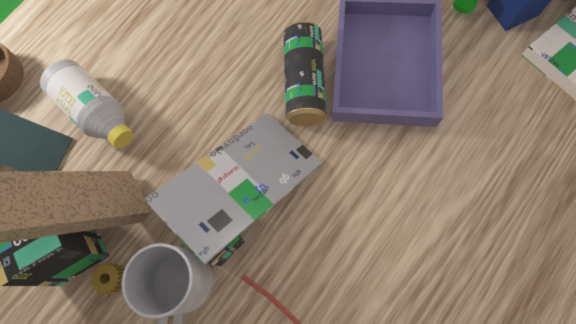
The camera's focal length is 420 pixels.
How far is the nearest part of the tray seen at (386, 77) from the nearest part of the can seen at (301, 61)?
0.8 centimeters.
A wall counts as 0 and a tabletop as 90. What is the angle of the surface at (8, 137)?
64°.
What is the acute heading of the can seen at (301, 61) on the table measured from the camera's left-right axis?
88°.
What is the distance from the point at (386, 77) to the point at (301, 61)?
12.6 centimeters.
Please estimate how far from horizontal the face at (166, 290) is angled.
0°.
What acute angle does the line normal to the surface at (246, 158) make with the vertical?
21°.
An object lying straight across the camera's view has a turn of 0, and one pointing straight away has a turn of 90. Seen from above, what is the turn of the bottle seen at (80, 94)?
43°.
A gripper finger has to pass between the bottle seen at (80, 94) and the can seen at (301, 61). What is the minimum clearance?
20.5 centimeters.
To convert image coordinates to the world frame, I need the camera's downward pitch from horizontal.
73°.
